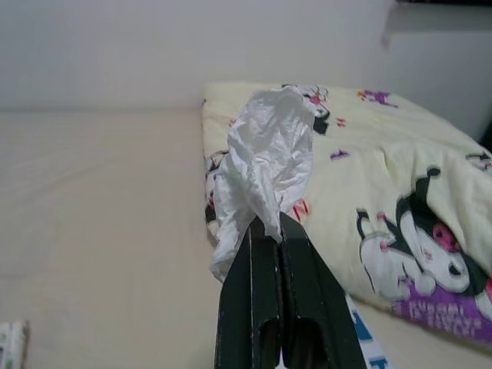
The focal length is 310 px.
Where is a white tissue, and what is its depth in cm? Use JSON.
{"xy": [257, 187], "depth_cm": 9.5}
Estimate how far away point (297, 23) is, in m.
0.904
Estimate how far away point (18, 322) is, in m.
0.391
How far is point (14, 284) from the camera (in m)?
0.443
